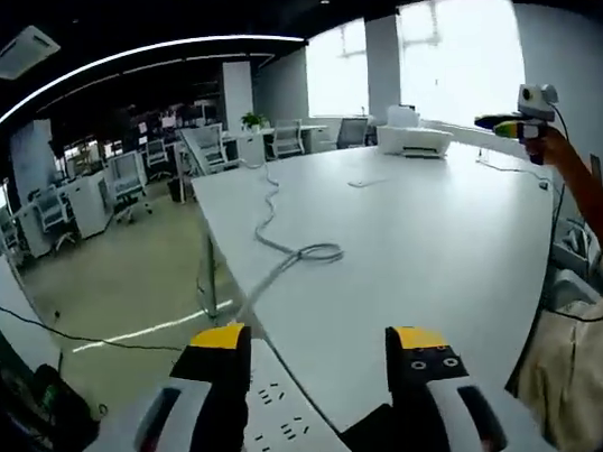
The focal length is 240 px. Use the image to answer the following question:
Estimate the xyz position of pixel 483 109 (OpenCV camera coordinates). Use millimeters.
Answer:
(2120, -1361, 1887)

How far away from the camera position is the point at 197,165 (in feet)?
3.922

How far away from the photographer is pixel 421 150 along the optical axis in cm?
116.3

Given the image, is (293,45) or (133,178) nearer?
(133,178)

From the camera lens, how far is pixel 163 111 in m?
4.374

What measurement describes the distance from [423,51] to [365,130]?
147.3cm

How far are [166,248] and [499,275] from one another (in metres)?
2.367

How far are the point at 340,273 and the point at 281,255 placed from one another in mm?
110

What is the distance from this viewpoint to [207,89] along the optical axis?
15.781 feet

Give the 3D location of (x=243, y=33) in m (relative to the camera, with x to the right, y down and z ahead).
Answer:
(-1.087, -3.396, 3.049)

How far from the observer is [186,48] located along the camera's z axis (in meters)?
3.233

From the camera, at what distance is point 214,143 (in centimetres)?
284.5

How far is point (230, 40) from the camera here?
350.8cm

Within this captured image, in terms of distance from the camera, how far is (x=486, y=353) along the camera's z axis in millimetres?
175

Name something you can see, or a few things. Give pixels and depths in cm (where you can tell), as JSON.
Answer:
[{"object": "white power strip", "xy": [298, 449]}, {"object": "big white worktop", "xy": [433, 230], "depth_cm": 43.8}, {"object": "small black square", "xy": [371, 437]}]

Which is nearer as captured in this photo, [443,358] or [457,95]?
[443,358]

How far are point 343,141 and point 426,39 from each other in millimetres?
1966

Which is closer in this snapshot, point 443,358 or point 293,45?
point 443,358
